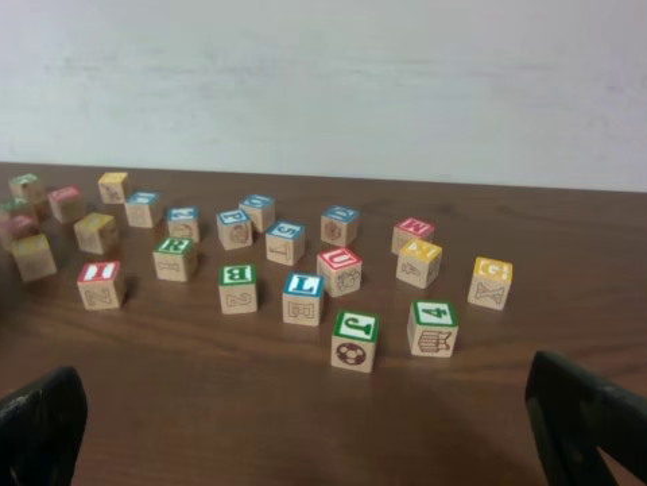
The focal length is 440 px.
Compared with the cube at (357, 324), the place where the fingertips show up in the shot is lower.
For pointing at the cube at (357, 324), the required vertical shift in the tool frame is down.
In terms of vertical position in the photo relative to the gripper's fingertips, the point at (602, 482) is further down.
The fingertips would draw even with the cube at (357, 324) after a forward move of 19.2 cm.
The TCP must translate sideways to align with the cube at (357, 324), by 4.4 cm to the right.
